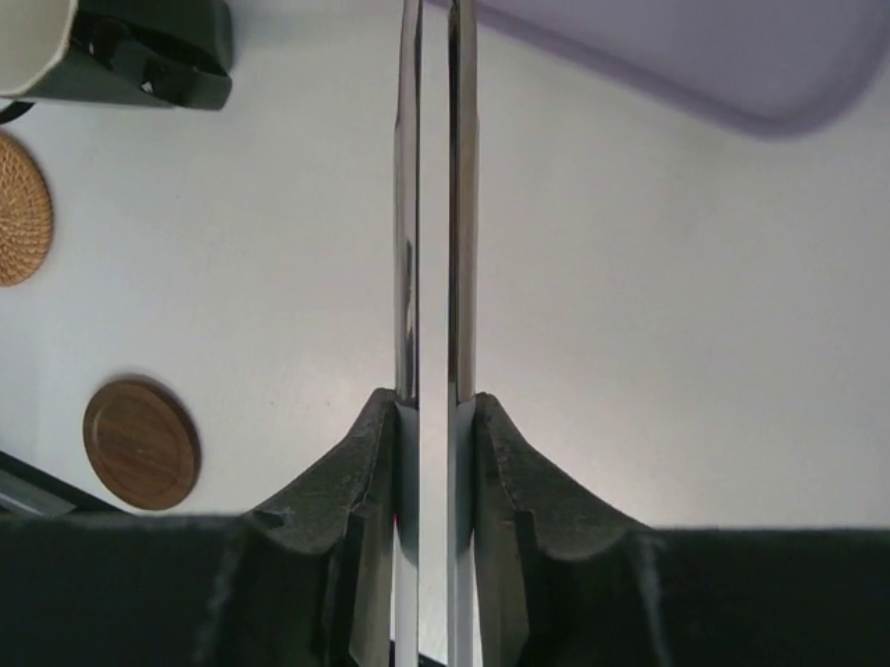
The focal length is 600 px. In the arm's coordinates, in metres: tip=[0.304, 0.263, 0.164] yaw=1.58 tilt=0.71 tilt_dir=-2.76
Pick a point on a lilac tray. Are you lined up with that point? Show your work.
Lilac tray: at (766, 63)
Where the gripper would land if lowered straight down: (537, 295)
Error right in the picture ≈ 0.090 m
Error up in the picture ≈ 0.101 m
Picture right, in the arm's axes = (cos(yaw), sin(yaw)) = (cos(1.58), sin(1.58)) = (-0.009, 1.000)
Picture up, in the arm's axes = (-sin(yaw), cos(yaw)) = (-1.000, -0.009)
Move = error right * picture right + error up * picture up = 0.090 * (-0.009, 1.000) + 0.101 * (-1.000, -0.009) = (-0.102, 0.089) m
Target = tip + move = (0.304, 0.263) + (-0.102, 0.089) = (0.202, 0.352) m
Distance to move = sqrt((-0.102)^2 + 0.089^2) = 0.135 m
Lined up (within 0.02 m)? 0.135 >= 0.02, so no
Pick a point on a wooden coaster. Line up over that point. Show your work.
Wooden coaster: at (139, 430)
Where the gripper would land if lowered straight down: (537, 295)
Error right in the picture ≈ -0.253 m
Error up in the picture ≈ -0.101 m
Picture right, in the arm's axes = (cos(yaw), sin(yaw)) = (cos(1.58), sin(1.58)) = (-0.009, 1.000)
Picture up, in the arm's axes = (-sin(yaw), cos(yaw)) = (-1.000, -0.009)
Move = error right * picture right + error up * picture up = -0.253 * (-0.009, 1.000) + (-0.101) * (-1.000, -0.009) = (0.103, -0.252) m
Target = tip + move = (0.304, 0.263) + (0.103, -0.252) = (0.407, 0.011) m
Distance to move = sqrt(0.103^2 + (-0.252)^2) = 0.272 m
Already lined up (within 0.02 m)? 0.272 >= 0.02, so no
